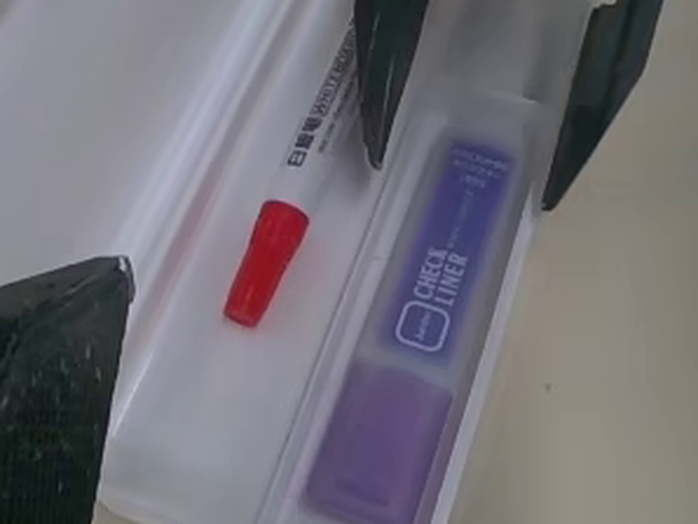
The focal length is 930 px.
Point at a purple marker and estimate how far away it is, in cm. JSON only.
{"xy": [411, 368], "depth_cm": 22.2}
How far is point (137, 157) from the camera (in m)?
0.231
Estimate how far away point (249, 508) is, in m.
0.219
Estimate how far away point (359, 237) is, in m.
0.252
